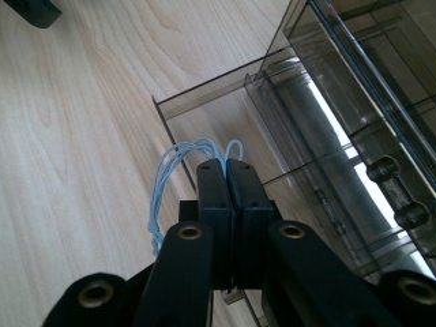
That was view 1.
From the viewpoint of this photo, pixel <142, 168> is 0.22 meters away.
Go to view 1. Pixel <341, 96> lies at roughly 0.17 meters from the camera.
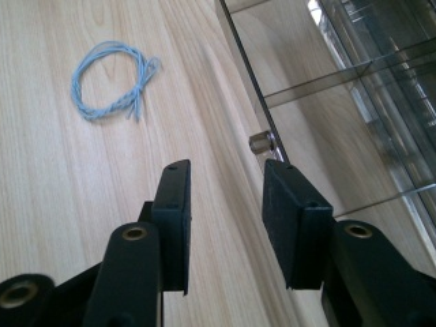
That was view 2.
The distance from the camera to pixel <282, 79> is 0.22 meters.
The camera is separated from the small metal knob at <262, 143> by 0.16 meters.
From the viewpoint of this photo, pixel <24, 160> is 0.19 meters away.
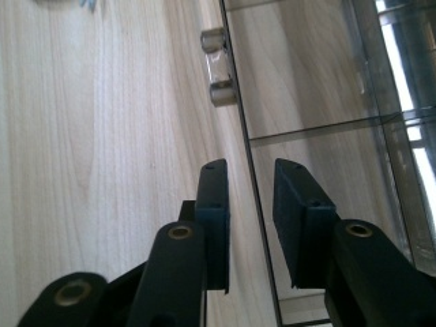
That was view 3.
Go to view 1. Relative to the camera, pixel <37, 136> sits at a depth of 0.22 meters.
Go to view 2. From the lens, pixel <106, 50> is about 0.21 meters away.
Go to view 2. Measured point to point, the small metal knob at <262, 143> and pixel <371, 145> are 0.10 meters apart.
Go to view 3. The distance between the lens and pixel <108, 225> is 0.16 meters.
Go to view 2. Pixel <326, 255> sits 0.08 meters from the camera.
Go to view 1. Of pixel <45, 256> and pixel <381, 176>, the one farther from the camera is pixel <45, 256>.
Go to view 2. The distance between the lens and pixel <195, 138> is 0.20 meters.
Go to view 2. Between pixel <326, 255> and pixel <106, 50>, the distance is 0.21 meters.
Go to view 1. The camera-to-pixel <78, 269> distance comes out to 0.20 meters.
